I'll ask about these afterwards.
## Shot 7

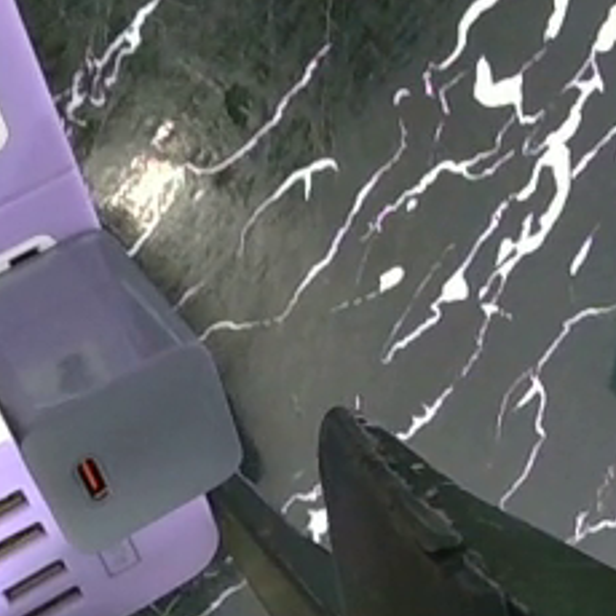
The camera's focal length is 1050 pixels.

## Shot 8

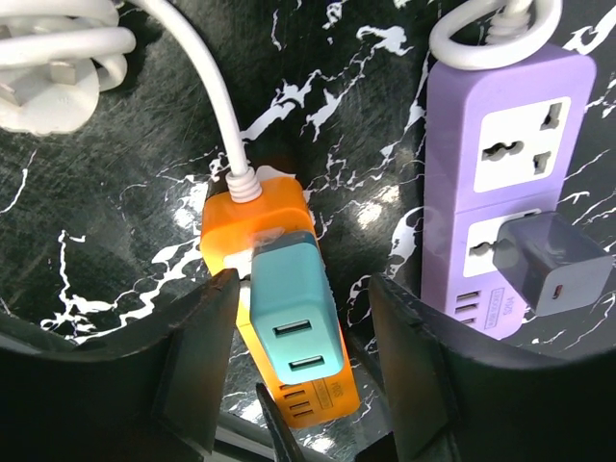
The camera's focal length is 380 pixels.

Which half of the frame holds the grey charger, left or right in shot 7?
Left
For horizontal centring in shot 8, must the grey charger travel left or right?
Left
